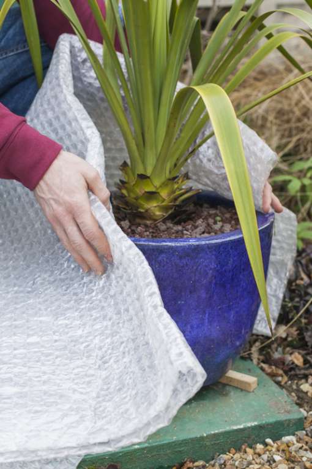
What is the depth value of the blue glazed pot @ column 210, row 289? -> roughly 50.4 inches
